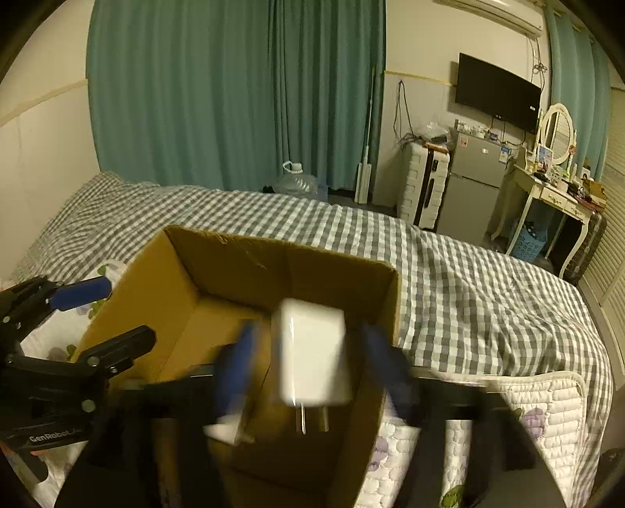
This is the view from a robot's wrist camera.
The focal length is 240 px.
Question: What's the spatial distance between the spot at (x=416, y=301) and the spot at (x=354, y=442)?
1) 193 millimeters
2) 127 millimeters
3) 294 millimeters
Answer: 1) 193 millimeters

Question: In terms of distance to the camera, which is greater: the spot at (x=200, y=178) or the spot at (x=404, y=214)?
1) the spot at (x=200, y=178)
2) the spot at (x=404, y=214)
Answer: 2) the spot at (x=404, y=214)

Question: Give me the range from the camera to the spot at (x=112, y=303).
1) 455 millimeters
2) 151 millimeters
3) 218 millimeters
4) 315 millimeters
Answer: 2) 151 millimeters

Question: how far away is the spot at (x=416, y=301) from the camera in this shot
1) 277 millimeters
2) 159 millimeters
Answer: 1) 277 millimeters

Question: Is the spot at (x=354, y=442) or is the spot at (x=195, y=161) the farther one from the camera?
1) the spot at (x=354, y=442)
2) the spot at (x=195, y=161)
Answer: 2) the spot at (x=195, y=161)

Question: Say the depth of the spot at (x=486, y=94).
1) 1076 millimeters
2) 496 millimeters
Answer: 1) 1076 millimeters

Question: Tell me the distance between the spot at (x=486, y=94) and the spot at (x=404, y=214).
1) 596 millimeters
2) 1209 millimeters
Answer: 2) 1209 millimeters

